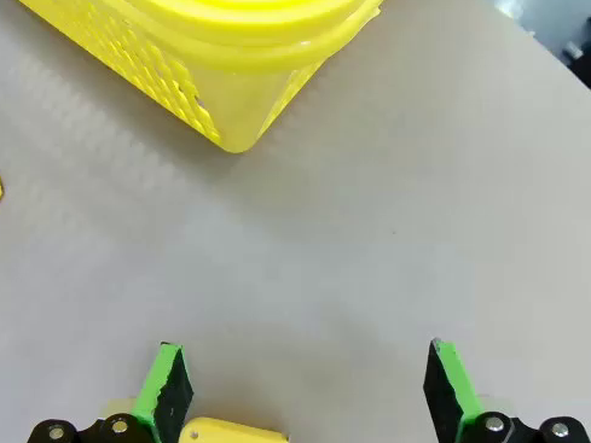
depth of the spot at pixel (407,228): 26.9 centimeters
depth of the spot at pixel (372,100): 28.1 centimeters
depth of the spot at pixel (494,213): 27.8 centimeters
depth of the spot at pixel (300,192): 26.4 centimeters
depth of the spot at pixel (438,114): 28.6 centimeters
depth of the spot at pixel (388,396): 24.8 centimeters
